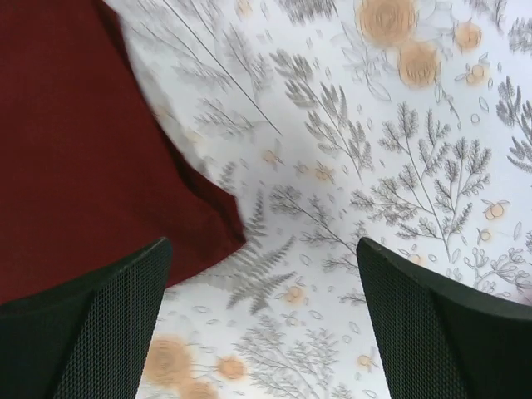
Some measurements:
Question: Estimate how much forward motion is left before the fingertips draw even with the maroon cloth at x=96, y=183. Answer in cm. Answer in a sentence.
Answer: Along the gripper's pointing direction, the maroon cloth at x=96, y=183 lies ahead of the fingertips by 8.2 cm.

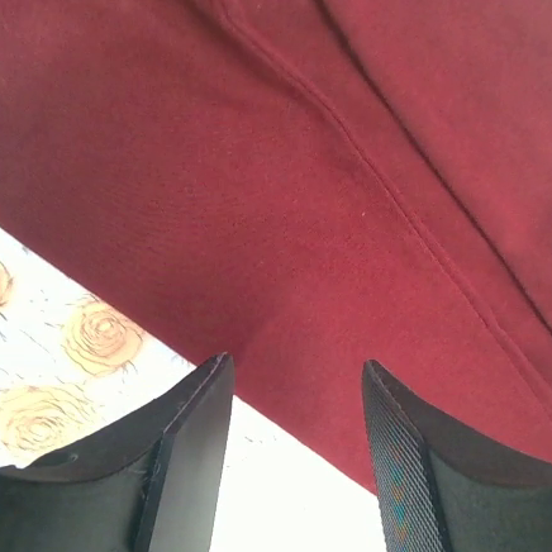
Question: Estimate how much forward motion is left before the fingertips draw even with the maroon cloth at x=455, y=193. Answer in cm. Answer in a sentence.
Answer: Along the gripper's pointing direction, the maroon cloth at x=455, y=193 lies ahead of the fingertips by 8.2 cm.

